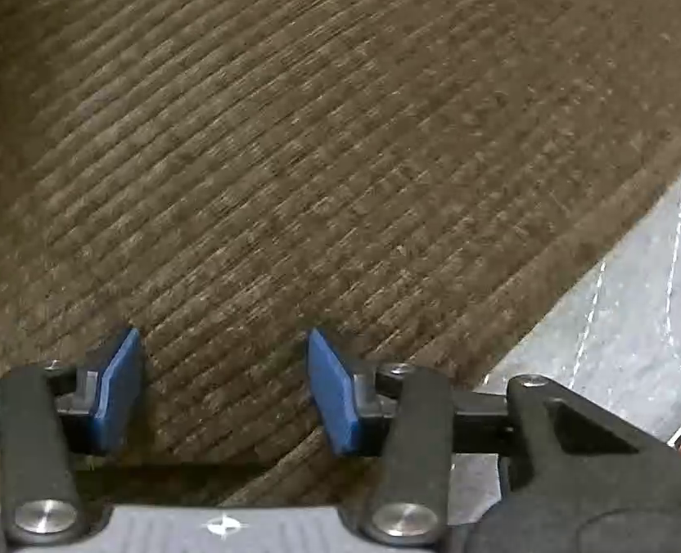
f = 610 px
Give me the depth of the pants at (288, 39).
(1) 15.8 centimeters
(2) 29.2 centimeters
1
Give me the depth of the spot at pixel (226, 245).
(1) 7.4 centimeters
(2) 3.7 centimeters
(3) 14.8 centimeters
3
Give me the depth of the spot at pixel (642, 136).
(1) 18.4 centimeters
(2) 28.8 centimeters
1
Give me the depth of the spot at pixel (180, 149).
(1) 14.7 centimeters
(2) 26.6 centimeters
1
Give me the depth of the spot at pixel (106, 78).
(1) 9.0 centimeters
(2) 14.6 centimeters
2
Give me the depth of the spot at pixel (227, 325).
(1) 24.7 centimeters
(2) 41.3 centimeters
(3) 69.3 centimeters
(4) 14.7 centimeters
4
